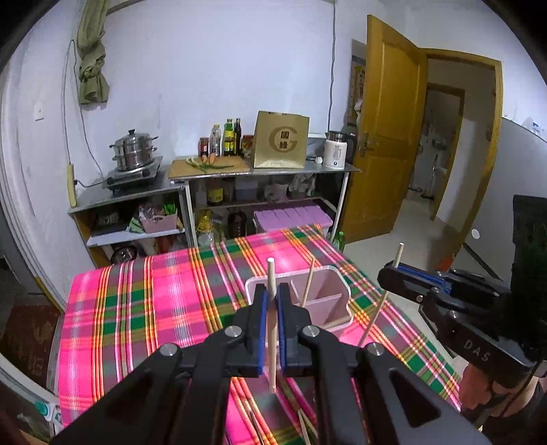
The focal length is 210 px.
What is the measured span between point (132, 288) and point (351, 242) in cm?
174.5

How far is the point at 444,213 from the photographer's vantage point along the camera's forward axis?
2.229 m

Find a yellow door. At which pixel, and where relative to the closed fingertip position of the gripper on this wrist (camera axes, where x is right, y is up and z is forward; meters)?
(390,137), offset (0.943, 0.806, 1.201)

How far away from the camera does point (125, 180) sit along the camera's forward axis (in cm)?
86.9

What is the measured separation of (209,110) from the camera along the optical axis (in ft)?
3.920

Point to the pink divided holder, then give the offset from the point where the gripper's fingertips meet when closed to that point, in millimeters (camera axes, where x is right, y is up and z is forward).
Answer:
(336, 294), offset (107, -61, 188)

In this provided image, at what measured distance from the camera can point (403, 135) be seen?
1.368 m

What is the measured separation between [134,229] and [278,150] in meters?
0.942

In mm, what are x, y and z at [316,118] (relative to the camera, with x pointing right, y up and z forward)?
(364, 924, 1457)

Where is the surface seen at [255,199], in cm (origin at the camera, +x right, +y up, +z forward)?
(-10.7, 26.3, 152.4)

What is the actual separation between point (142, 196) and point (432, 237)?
2855mm

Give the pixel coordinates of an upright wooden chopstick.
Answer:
(271, 342)

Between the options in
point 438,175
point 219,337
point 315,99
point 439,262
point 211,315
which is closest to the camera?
point 219,337

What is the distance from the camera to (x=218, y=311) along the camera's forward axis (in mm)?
403

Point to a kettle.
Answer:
(336, 154)

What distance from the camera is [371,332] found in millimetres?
367

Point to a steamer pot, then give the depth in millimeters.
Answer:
[133,154], 912 millimeters

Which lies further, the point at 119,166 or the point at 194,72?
the point at 194,72

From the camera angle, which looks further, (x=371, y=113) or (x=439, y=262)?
(x=439, y=262)

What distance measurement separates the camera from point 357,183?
144.1cm

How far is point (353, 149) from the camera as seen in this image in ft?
3.982

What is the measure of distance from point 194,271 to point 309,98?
1498mm

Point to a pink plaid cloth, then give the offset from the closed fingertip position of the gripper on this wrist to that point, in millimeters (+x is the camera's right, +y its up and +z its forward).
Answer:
(154, 308), offset (-251, -123, 254)
